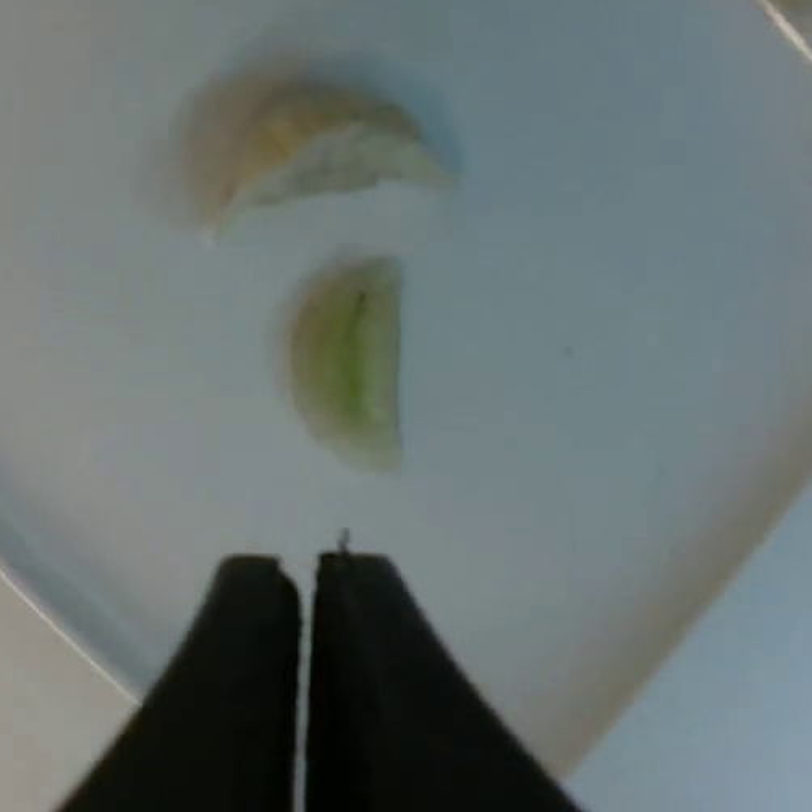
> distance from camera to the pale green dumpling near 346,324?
It's roughly 33.7 cm from the lens.
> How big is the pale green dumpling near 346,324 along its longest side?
I make the pale green dumpling near 346,324 about 4.5 cm.
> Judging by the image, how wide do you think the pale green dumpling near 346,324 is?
About 2.5 cm across.
